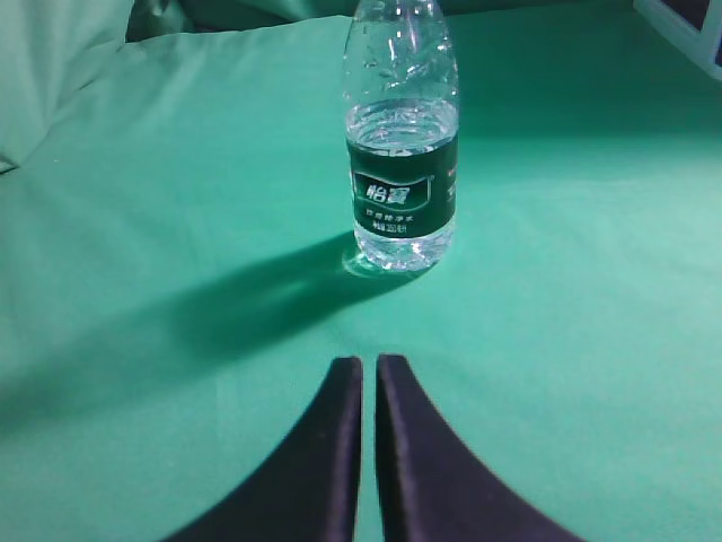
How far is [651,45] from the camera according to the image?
559mm

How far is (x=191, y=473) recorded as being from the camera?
0.24m

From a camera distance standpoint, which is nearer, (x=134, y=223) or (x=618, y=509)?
(x=618, y=509)

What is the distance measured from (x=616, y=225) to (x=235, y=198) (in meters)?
0.26

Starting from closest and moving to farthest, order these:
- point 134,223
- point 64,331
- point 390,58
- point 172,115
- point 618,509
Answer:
1. point 618,509
2. point 390,58
3. point 64,331
4. point 134,223
5. point 172,115

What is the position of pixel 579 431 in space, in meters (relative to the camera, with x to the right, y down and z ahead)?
(0.093, 0.076, 0.238)

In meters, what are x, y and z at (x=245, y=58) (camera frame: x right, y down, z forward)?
(-0.129, -0.217, 0.623)

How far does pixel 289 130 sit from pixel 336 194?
4.57 inches

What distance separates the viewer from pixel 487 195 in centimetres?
37.9

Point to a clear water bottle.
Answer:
[401,146]

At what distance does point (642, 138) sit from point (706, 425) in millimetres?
252

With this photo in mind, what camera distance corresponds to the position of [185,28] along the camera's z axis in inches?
28.20

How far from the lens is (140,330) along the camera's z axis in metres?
0.31

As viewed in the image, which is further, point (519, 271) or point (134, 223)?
point (134, 223)

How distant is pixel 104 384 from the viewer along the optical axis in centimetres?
28.4

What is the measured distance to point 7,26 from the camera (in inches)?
18.09

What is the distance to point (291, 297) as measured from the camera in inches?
12.57

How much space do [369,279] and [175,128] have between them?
11.04 inches
